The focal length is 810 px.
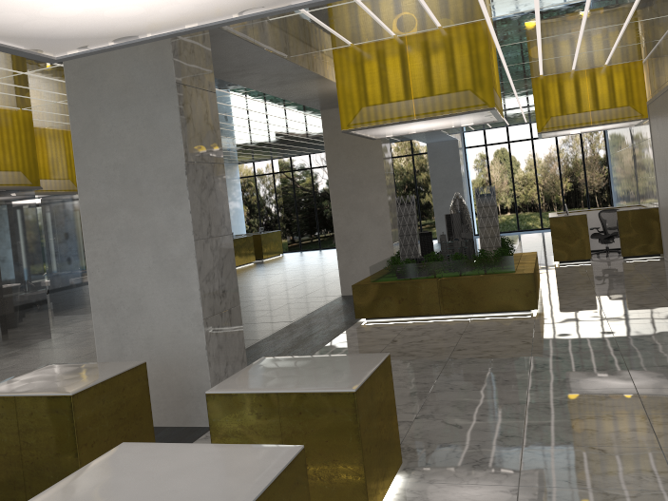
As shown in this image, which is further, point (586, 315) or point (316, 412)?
point (586, 315)

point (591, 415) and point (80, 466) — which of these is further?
point (591, 415)

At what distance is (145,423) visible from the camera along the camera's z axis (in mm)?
8510

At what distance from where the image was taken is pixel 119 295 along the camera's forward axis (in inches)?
409

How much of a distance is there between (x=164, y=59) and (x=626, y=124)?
21.3 metres

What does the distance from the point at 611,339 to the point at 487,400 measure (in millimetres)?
4205

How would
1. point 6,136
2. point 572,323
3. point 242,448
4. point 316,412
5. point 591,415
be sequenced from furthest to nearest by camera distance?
point 6,136 > point 572,323 > point 591,415 > point 316,412 > point 242,448

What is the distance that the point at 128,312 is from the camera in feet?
34.0

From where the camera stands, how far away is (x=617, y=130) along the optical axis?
39.0 m

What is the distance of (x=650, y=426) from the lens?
9.16 m

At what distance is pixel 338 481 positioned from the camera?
21.8ft

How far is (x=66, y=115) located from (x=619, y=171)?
91.4ft

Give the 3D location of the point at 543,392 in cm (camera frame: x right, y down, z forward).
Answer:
(253, 176, 1089)

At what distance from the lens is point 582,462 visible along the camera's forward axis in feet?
26.7

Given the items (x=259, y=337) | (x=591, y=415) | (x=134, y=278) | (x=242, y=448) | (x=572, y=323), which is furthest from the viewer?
(x=259, y=337)

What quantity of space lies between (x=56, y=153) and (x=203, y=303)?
15317 mm

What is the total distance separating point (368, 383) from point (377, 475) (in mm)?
761

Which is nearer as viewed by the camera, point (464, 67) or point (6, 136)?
point (464, 67)

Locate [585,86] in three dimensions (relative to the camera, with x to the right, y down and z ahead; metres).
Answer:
(7.55, -5.04, 26.77)

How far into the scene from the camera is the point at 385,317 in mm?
18381

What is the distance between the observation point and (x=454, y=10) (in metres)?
15.4

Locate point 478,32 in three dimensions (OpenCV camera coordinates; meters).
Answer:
(2.78, -4.31, 16.76)

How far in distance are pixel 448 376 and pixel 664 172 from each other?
14.0 m
